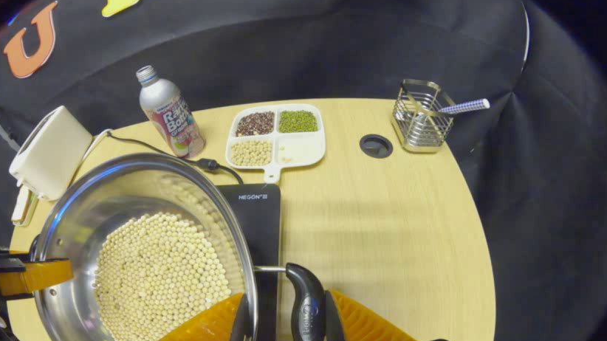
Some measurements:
[request] In this picture, how far from the camera is the cooktop seen at column 256, row 219? (Unit: cm) Tell me briefly.
[reply] I'd estimate 25.0 cm.
[request] Depth-wise, how much farther is the spot at pixel column 387, row 64 than the spot at pixel column 242, row 297? (Unit: cm) Tell me briefly.
[reply] 34.7 cm, approximately.
[request] Which is at less depth: the spot at pixel column 236, row 205 or the spot at pixel column 139, row 128? Tell me briefly.
[reply] Going with the spot at pixel column 236, row 205.
